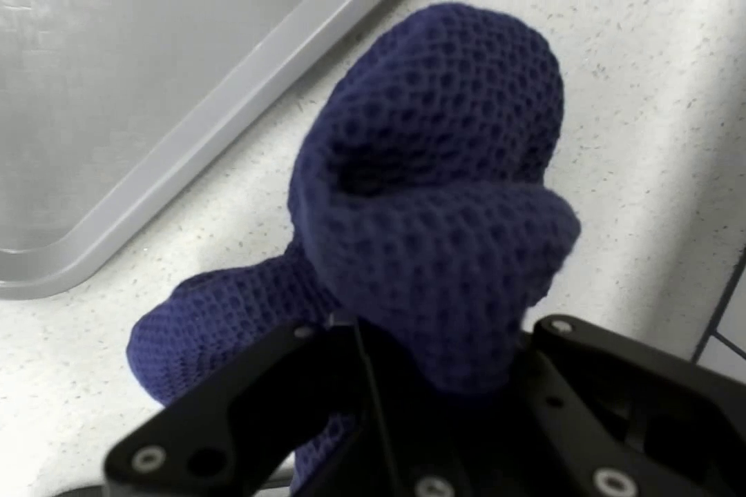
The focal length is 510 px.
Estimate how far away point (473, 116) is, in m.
0.107
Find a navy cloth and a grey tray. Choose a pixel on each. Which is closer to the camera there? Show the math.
Navy cloth: at (437, 233), depth ≈ 9.6 cm
Grey tray: at (53, 109), depth ≈ 22.8 cm
Depths: 9.6 < 22.8
Answer: navy cloth
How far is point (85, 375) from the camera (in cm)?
30.4
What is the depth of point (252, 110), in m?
0.230
